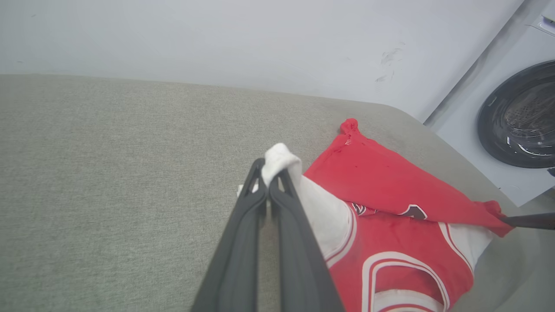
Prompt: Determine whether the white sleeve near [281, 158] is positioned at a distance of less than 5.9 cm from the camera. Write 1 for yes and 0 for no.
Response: 0

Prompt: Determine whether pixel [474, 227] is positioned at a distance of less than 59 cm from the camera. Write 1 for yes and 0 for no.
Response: 1

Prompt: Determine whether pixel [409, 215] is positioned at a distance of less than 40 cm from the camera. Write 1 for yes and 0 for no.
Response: 1

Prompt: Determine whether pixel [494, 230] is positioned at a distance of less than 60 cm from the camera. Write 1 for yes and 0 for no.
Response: 1

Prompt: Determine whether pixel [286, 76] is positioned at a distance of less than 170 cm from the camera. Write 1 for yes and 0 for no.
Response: 1

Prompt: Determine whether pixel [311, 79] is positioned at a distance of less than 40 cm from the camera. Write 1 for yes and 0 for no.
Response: 0

